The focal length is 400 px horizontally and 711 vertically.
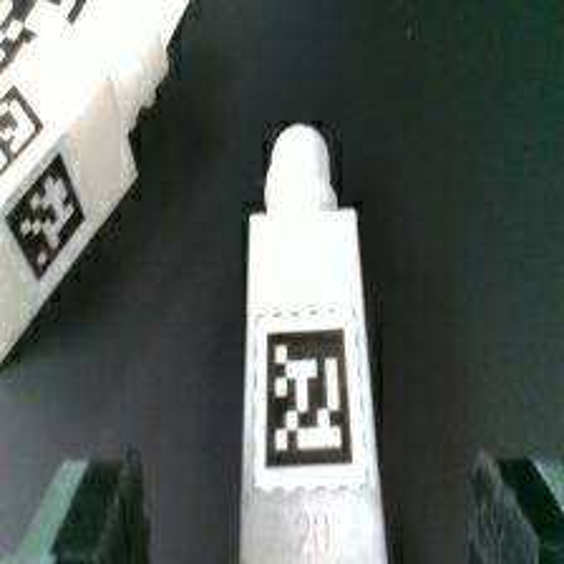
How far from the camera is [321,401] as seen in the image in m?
0.093

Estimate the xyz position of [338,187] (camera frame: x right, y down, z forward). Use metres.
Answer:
(0.021, -0.020, 0.156)

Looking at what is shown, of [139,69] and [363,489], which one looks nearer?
[363,489]

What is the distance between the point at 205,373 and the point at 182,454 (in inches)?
0.64

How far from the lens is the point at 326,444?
9.0cm

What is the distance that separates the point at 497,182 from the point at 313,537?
0.116m

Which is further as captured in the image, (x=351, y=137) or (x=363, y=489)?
(x=351, y=137)

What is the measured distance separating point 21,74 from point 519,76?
0.640 ft

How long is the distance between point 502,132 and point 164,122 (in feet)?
0.459

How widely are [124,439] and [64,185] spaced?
5.3cm

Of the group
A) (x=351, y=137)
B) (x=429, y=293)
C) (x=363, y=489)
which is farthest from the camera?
(x=351, y=137)

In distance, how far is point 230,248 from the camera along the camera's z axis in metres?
0.148

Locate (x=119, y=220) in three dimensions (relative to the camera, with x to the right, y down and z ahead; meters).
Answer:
(-0.064, -0.012, 0.153)

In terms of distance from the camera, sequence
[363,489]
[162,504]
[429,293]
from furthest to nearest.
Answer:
[429,293] > [162,504] > [363,489]

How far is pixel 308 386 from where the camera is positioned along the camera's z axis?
0.095 m

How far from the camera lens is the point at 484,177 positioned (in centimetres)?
15.5

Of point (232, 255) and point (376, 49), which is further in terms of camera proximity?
point (376, 49)

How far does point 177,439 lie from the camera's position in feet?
0.407

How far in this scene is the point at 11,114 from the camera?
0.425 feet

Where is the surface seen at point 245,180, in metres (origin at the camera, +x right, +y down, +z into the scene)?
(-0.016, -0.022, 0.159)

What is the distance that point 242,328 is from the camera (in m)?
0.136

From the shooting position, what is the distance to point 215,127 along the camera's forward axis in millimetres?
169

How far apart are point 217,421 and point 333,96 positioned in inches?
3.70
